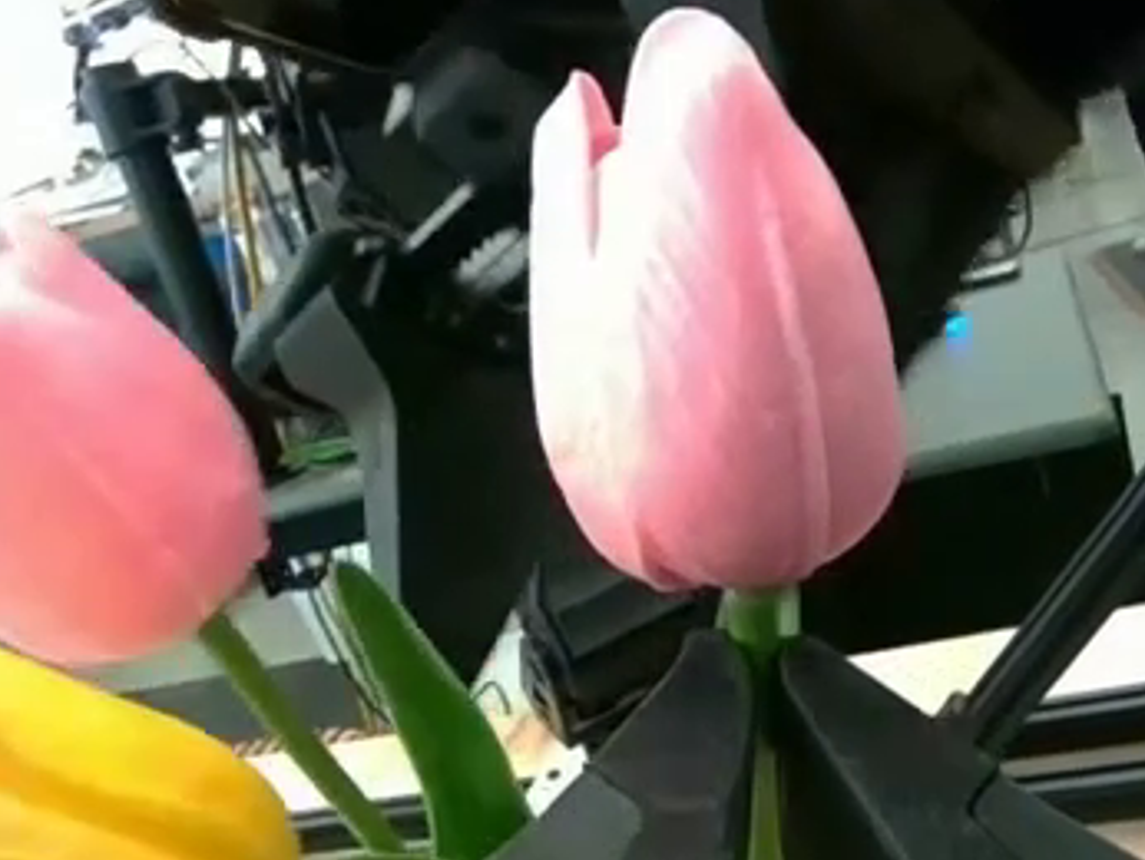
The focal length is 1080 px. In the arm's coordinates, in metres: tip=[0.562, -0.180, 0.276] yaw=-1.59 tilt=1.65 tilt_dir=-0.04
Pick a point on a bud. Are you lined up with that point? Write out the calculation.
Bud: at (713, 352)
Where the gripper would land, going straight down: (763, 679)
Gap right in the image ≈ 0.004 m
Gap up in the image ≈ -0.012 m (measured parallel to the ground, though from here the point appears above the landing spot)
Image right, in the arm's axes = (cos(yaw), sin(yaw)) = (cos(-1.59), sin(-1.59)) = (-0.019, -1.000)
Image up, in the arm's axes = (-sin(yaw), cos(yaw)) = (1.000, -0.019)
Move = gap right × image right + gap up × image up = 0.004 × (-0.019, -1.000) + (-0.012) × (1.000, -0.019) = (-0.012, -0.004) m
Target = tip + move = (0.562, -0.180) + (-0.012, -0.004) = (0.550, -0.184) m
Distance to move = √((-0.012)² + (-0.004)²) = 0.013 m
Lined up (within 0.02 m)? 0.013 < 0.02, so yes
